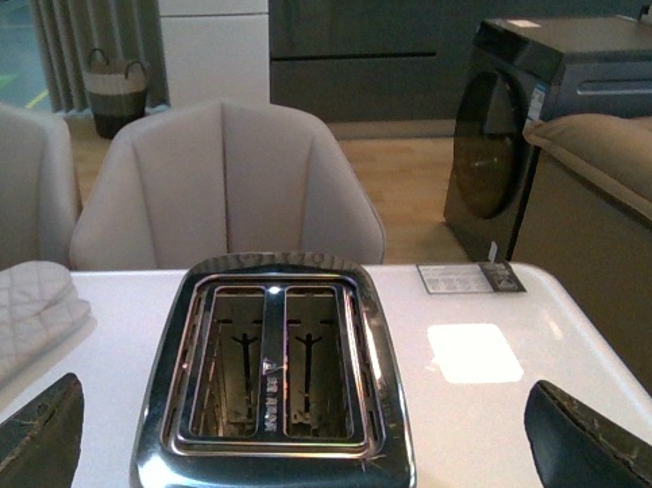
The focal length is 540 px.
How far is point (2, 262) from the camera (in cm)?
101.2
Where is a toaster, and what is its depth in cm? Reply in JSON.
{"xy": [273, 464], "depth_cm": 27.9}
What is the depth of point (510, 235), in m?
1.85
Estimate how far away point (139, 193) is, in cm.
88.1
